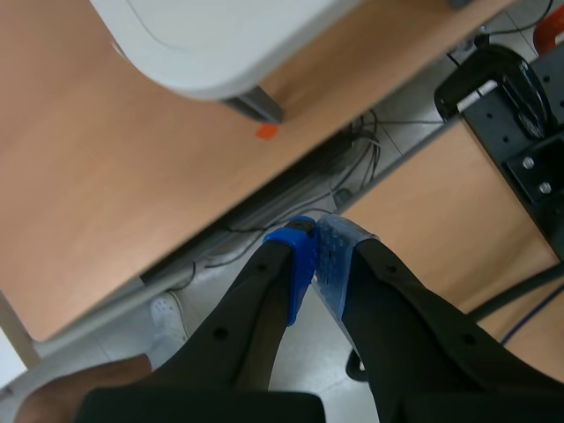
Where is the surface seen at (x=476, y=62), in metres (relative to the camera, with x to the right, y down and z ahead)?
(0.217, -0.177, 0.388)

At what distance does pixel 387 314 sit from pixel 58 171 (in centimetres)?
54.2

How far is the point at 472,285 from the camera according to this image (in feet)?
1.276

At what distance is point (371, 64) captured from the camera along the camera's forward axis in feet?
1.306

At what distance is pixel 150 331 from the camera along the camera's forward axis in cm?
134.3

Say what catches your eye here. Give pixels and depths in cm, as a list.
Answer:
- black clamp (507, 67): 34.4 cm

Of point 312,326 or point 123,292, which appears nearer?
point 123,292

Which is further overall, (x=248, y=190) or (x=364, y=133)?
(x=364, y=133)

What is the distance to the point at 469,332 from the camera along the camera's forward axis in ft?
0.222

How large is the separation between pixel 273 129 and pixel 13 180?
0.395 metres

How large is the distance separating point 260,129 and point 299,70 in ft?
0.277

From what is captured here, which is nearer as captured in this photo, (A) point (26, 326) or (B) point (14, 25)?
(B) point (14, 25)

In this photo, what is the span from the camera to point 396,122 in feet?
3.509

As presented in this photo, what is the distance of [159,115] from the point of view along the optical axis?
459 millimetres

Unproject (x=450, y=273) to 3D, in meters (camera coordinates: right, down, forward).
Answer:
(0.189, 0.063, 0.393)

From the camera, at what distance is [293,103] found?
0.422m

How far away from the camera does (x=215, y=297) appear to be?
1.283 m

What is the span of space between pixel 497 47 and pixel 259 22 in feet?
0.970
